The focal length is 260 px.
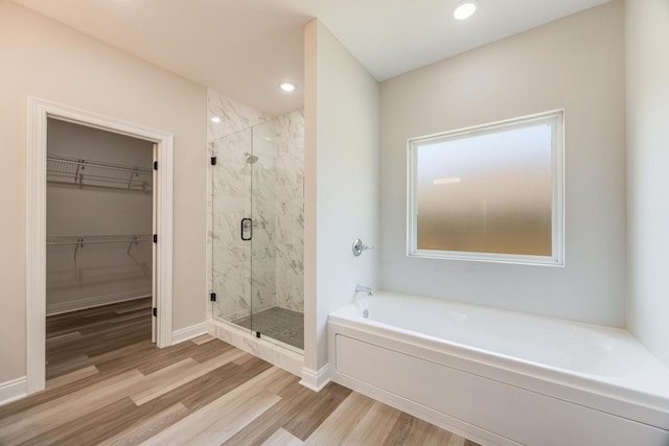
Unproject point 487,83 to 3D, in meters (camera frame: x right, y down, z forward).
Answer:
(1.31, -1.20, 2.24)

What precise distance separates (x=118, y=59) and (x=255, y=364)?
2934mm

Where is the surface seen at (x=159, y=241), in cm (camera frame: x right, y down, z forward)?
(-173, 19, 259)

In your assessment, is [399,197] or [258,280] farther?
[258,280]

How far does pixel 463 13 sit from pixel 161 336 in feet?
12.4

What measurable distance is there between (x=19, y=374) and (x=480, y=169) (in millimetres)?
3842

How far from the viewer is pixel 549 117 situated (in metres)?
2.07

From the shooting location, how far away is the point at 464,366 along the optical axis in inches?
59.4

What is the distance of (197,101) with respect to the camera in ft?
9.45

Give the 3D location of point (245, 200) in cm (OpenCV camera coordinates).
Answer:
(-111, -29, 326)

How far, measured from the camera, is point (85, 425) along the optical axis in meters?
1.57

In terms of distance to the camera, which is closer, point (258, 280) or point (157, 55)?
point (157, 55)

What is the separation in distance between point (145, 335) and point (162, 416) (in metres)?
1.55

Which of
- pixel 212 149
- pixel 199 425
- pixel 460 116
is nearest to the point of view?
pixel 199 425

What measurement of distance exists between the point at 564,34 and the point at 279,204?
305 cm

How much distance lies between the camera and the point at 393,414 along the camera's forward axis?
1.70 metres

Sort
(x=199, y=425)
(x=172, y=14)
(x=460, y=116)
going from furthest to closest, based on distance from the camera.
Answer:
(x=460, y=116)
(x=172, y=14)
(x=199, y=425)

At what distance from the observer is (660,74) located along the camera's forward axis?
140 centimetres

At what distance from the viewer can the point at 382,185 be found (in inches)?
110

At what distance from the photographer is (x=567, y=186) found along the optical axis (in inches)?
77.0

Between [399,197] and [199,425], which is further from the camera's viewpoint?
[399,197]

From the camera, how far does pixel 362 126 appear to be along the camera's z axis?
252 cm

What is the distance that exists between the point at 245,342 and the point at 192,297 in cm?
81
